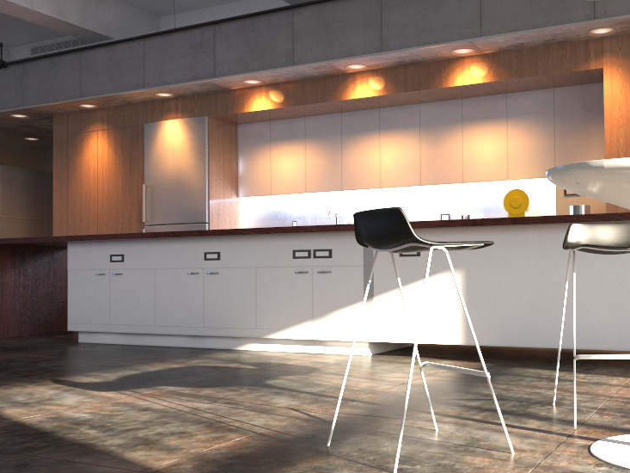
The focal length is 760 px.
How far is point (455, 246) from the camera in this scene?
2.58 m

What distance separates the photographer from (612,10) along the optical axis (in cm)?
625

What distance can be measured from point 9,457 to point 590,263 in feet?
11.5

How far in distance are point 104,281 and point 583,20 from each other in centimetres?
472

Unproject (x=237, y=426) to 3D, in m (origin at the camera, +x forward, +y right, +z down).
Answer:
(3.09, -0.31, 0.77)

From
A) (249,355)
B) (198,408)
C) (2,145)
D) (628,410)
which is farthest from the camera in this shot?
(2,145)

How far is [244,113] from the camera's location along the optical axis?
881 cm

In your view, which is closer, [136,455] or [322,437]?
[136,455]

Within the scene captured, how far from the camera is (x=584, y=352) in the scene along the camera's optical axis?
5.52 metres

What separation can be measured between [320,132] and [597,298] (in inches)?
189

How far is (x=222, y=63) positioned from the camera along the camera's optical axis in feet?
27.3

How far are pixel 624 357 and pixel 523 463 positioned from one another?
85 cm

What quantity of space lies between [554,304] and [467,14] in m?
3.24

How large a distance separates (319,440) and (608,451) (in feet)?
3.34

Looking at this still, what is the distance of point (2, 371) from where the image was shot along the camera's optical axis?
16.6ft

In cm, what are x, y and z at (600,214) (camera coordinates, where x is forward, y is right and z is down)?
(459, 176, -14)

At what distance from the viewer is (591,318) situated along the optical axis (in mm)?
4700

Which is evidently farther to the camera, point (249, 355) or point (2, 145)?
point (2, 145)

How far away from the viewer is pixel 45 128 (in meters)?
11.3

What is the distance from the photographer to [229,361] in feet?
17.5

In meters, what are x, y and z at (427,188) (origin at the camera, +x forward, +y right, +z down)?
(8.41, 1.25, -0.53)

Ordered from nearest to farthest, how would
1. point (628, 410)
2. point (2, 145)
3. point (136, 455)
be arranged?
point (136, 455), point (628, 410), point (2, 145)

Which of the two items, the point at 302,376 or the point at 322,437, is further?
the point at 302,376
